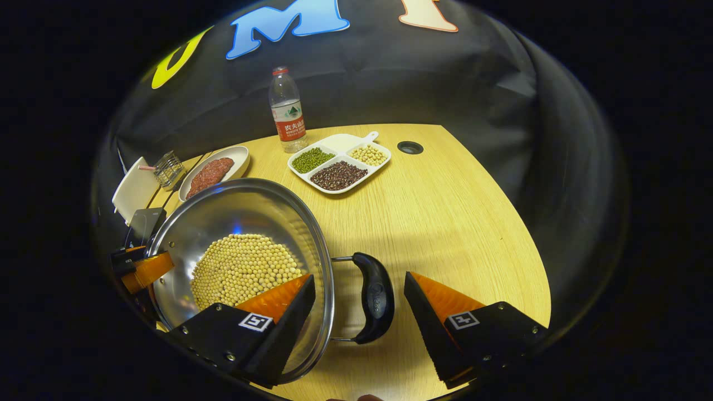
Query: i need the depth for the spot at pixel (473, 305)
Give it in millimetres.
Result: I'd say 76 millimetres.
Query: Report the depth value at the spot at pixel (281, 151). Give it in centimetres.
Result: 37.9 centimetres.
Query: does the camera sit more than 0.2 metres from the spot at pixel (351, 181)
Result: yes
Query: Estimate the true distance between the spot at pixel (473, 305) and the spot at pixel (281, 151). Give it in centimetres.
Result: Roughly 44.9 centimetres in a straight line.
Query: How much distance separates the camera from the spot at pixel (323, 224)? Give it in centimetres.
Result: It's 22.2 centimetres away.
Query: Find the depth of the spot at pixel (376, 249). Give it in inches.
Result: The depth is 7.4 inches.
